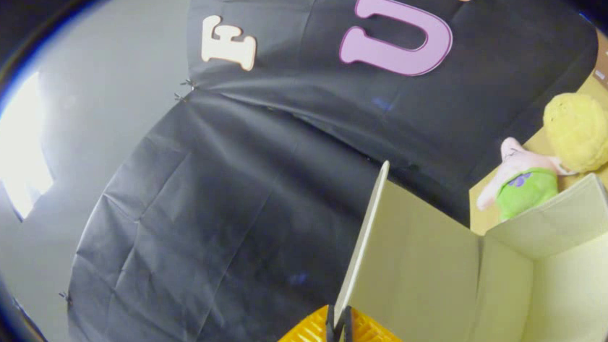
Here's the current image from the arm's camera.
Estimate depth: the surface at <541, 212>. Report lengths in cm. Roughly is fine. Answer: about 17 centimetres
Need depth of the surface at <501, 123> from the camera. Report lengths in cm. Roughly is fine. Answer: about 52 centimetres
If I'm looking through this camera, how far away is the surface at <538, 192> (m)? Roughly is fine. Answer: about 0.25 metres
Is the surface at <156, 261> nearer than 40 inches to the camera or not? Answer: yes
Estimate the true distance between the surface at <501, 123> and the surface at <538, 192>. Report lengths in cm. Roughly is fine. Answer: about 39 centimetres
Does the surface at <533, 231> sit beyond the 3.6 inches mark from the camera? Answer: yes
